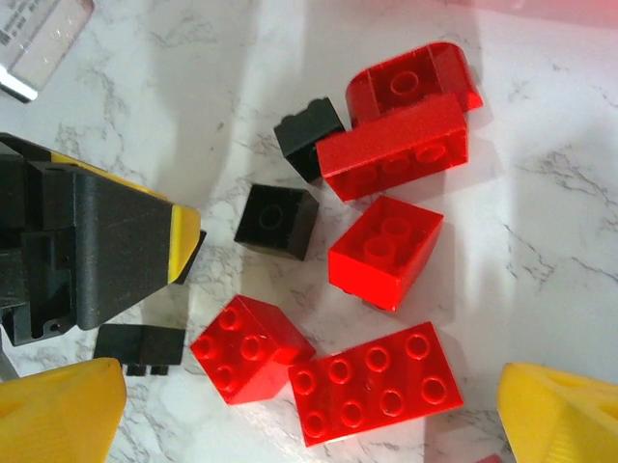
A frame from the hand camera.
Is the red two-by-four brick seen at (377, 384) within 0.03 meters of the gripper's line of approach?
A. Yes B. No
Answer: B
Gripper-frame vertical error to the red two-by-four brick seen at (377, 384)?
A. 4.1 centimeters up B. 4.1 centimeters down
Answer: B
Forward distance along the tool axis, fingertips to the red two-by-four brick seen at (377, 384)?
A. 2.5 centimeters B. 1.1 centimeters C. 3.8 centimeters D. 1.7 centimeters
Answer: C
